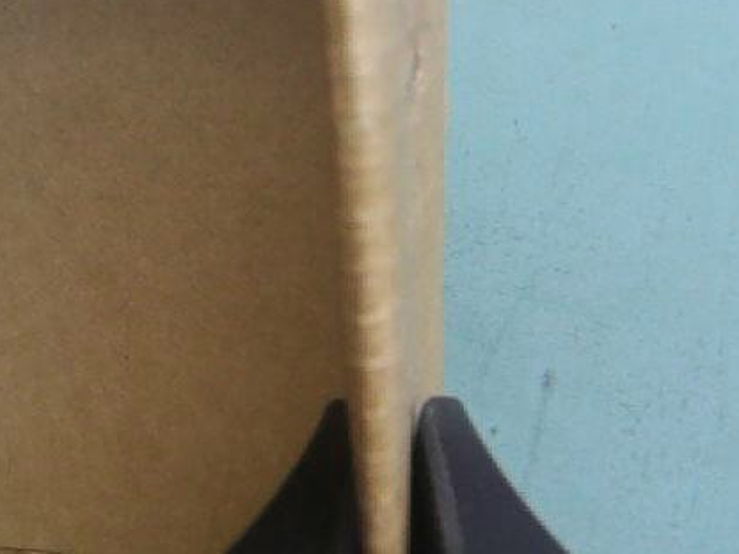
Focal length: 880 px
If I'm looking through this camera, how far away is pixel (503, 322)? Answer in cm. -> Looks like 45.0 cm.
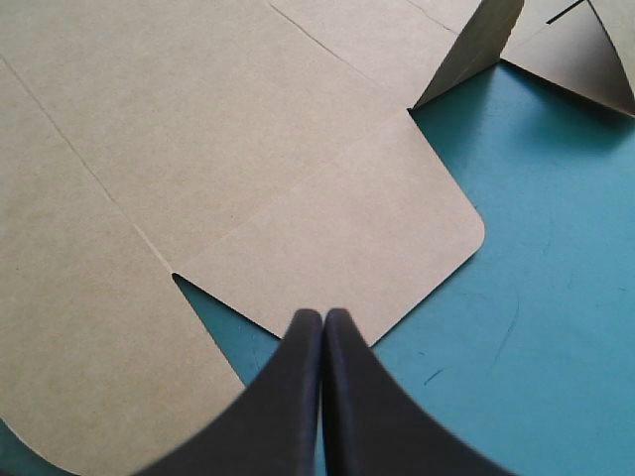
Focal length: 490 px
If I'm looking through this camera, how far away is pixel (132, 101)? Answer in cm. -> Looks like 33.4 cm.
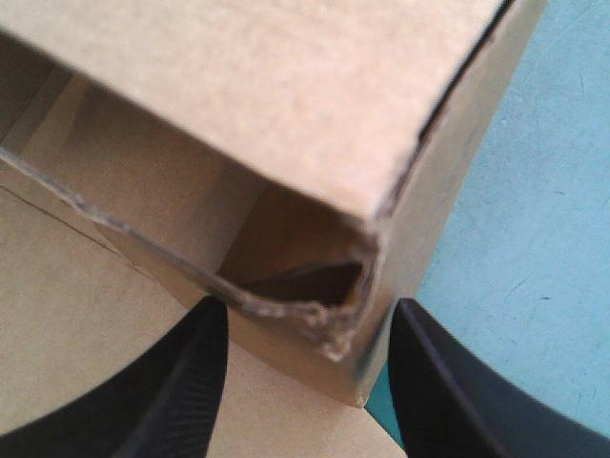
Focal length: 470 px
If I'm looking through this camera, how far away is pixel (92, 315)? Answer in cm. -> Looks like 27.0 cm.
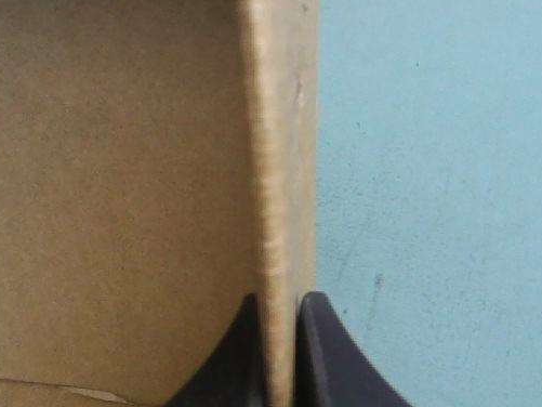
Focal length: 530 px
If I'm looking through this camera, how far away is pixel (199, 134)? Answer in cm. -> Looks like 16.8 cm.
